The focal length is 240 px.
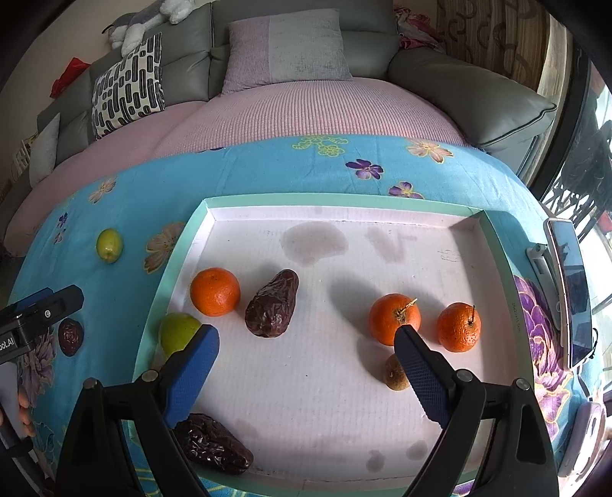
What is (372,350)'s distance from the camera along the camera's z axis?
0.152m

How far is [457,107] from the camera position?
1.203 ft

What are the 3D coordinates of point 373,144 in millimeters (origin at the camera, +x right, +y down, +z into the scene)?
(103, -176, 306)

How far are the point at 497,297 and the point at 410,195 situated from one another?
0.481 feet

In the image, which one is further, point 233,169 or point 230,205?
point 233,169

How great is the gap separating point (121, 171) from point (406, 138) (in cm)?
54.8

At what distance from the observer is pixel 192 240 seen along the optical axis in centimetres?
20.3

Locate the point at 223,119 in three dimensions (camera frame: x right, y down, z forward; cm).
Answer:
(-17.3, -30.5, 41.1)

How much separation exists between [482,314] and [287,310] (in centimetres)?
16.3

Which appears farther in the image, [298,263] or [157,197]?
[157,197]

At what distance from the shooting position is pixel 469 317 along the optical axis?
5.06 inches

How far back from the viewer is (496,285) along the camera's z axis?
0.159m

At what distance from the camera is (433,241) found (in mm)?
200

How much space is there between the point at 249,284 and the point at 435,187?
24.2 centimetres

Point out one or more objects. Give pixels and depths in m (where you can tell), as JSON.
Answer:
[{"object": "larger green fruit", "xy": [178, 332], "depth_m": 0.133}, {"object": "small brown fruit", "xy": [394, 372], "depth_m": 0.127}, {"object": "green-rimmed white tray", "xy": [336, 200], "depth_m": 0.205}, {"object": "stand", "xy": [544, 275]}]

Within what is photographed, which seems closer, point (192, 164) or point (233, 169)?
point (233, 169)

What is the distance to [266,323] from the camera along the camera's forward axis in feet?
0.461

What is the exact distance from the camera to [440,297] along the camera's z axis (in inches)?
6.64
